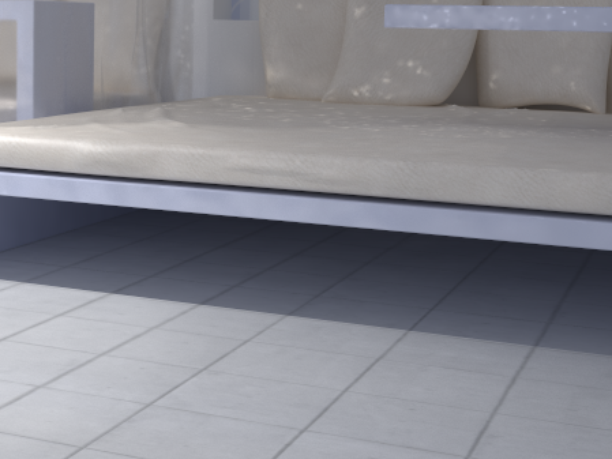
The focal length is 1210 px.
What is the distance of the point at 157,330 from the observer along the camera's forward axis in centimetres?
271

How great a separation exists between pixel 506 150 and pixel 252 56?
2162 millimetres

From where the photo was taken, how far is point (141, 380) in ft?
7.64

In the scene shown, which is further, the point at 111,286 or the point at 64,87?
the point at 64,87

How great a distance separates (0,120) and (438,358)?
1681 mm

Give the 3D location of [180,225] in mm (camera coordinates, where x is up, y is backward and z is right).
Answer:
(13, -4103, -427)

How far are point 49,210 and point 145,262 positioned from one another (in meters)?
0.50

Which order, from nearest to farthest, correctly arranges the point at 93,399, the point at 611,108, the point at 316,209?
1. the point at 93,399
2. the point at 316,209
3. the point at 611,108

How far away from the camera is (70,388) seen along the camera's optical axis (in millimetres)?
2255

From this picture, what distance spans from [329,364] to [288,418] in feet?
1.20

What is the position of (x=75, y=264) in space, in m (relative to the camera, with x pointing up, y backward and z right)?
(-0.10, -3.38, -0.65)

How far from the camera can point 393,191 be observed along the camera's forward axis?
106 inches

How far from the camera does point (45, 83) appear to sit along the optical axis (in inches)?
148

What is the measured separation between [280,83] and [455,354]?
2244 mm

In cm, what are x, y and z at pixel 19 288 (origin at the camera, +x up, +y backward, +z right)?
(-15, -306, -73)

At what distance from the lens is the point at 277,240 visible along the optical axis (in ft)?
12.8

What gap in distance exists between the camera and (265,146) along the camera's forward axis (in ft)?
9.42

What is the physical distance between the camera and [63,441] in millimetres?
1973

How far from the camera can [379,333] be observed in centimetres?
278

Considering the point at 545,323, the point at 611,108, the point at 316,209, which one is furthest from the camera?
the point at 611,108

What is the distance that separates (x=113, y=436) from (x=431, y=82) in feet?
8.59
